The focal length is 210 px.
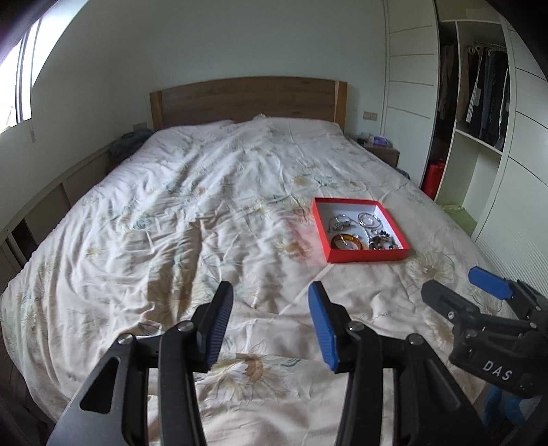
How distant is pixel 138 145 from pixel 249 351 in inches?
78.22

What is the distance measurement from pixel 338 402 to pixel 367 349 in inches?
9.78

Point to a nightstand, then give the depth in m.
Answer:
(384, 151), 1.683 m

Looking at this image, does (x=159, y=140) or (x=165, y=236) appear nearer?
(x=165, y=236)

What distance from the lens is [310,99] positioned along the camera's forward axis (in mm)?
1662

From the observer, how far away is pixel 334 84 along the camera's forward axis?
158.0cm

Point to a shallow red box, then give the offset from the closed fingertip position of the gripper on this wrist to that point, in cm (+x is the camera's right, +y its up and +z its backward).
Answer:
(323, 237), offset (11.4, 2.1, -32.4)

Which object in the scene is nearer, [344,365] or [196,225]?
[344,365]

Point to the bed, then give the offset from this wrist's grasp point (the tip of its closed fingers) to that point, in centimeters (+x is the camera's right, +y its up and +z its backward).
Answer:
[192,213], offset (-21.6, 8.3, -41.8)

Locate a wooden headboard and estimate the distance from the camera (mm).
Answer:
(247, 100), 1628 mm

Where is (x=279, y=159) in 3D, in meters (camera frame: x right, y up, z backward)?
(0.037, 0.326, -0.929)

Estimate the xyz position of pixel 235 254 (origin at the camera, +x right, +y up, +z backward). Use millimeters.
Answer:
(-80, -51, -458)

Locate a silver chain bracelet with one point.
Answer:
(339, 223)

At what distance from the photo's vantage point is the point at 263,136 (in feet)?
4.152

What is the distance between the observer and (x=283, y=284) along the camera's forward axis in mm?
395

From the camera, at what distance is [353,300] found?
348 millimetres

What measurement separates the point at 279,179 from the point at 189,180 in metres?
0.347

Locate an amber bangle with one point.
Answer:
[346,241]

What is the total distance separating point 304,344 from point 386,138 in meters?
2.289

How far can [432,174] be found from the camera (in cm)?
138.2

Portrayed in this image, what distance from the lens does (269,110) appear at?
5.573 ft

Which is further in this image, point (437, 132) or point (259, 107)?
point (259, 107)

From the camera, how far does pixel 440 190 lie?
1310mm
